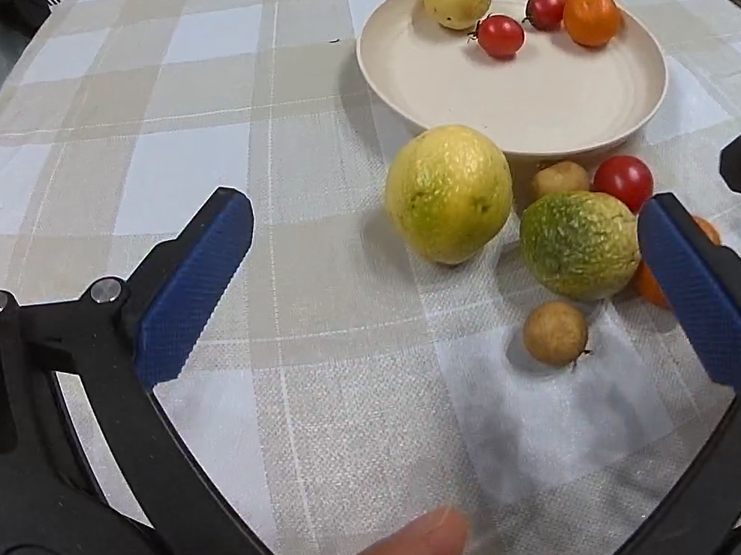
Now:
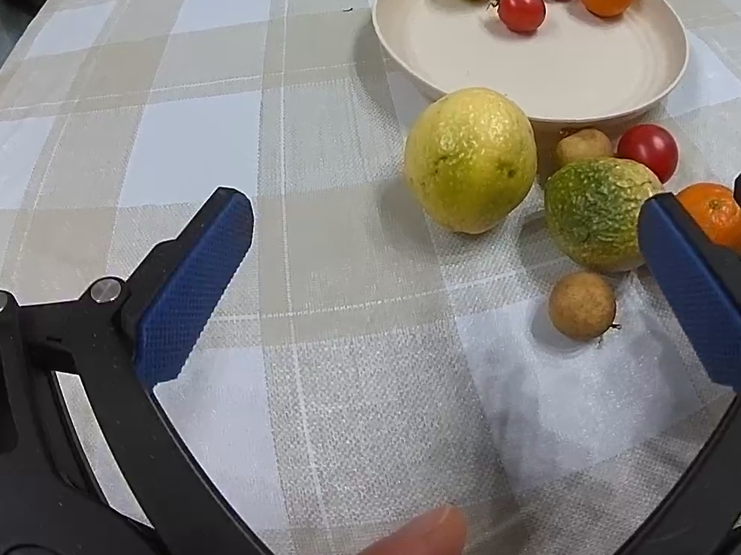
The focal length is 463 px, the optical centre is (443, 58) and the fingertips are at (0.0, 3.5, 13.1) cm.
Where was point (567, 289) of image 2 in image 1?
[539, 318]
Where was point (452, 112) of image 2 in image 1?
[428, 150]
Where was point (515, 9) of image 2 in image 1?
[495, 37]
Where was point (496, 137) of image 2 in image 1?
[470, 175]
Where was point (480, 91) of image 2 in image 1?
[456, 128]
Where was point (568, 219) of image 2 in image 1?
[541, 251]
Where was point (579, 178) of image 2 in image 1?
[551, 212]
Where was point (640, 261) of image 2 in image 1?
[613, 287]
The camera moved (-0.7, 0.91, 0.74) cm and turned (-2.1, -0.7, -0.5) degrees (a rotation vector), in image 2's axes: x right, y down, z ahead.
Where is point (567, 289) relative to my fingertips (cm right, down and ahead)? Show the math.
In image 1: (539, 318)
Lens distortion: significant, but it mostly cancels in the depth
With the camera's turn undone = (539, 318) rotated by (2.1, 0.7, 0.5) degrees = (541, 298)
Shift in x = 541 - 567 = -26 px
Pixels from centre = 541 - 443 = 98 px
Depth = (focal length * move right - pixels from centre * move ahead) / shift = (463 * (-0.7) - 98 * 0.74) / (-26) = (-324.1 - 72.52) / (-26) = -396.62 / (-26) = 15.3 cm
Right of the camera ~ 4.6 cm
Down from the camera ~ 8.7 cm
Offset = (right, down, depth) - fingertips = (4.6, 8.7, 15.3) - (0.0, 3.5, 13.1) = (4.6, 5.2, 2.2) cm
Is that point where the fingertips would close? no
